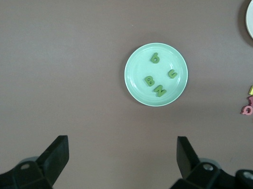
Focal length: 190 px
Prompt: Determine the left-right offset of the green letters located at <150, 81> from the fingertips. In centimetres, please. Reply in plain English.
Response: The sideways correction needed to align the end effector with the green letters located at <150, 81> is 6 cm to the right.

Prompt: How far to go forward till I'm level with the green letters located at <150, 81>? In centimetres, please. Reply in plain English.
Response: Only counting the approach direction, the green letters located at <150, 81> is forward of the fingertip plane by 43 cm.

